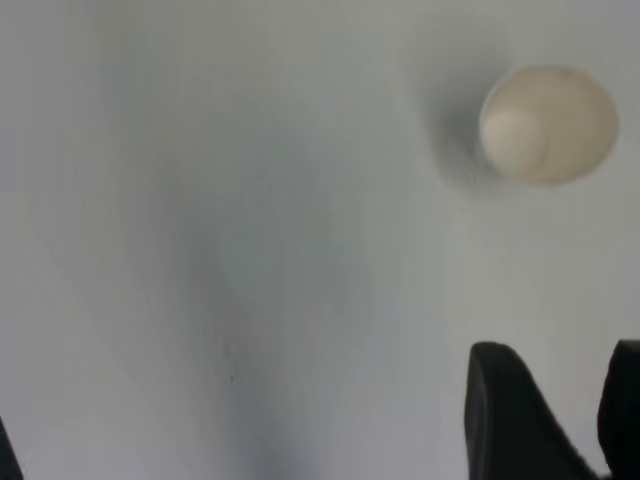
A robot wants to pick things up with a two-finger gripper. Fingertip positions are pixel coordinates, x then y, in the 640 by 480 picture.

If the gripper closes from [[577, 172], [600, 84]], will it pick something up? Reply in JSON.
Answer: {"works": false, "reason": "finger_hits_object"}

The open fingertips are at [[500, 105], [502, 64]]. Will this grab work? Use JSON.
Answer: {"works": false, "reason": "off_balance"}

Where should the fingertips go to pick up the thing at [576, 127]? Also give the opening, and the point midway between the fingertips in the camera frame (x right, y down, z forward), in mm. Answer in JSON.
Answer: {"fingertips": [[543, 120], [634, 137]], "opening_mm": 71, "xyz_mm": [206, -93, 485]}

